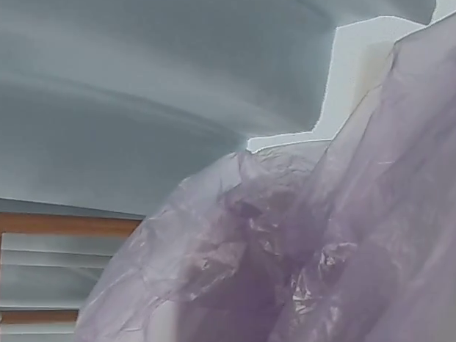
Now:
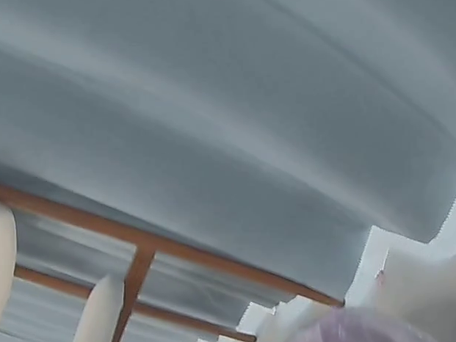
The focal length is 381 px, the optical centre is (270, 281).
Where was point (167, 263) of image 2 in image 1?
[28, 251]
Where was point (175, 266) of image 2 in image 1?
[39, 251]
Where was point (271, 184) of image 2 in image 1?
[115, 115]
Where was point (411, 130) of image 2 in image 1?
out of view
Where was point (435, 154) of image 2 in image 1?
[290, 24]
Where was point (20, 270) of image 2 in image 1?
out of view
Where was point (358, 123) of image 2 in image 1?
out of view
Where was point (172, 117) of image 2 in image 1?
out of view
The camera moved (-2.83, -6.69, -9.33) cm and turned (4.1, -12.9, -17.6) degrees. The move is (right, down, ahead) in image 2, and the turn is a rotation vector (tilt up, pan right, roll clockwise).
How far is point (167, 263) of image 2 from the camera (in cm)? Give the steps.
Match in image 1: (28, 251)
Lens distortion: too large to triangulate
Estimated depth: about 73.2 cm
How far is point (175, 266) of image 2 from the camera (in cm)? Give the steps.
Match in image 1: (39, 251)
Lens distortion: too large to triangulate
Estimated depth: about 74.4 cm
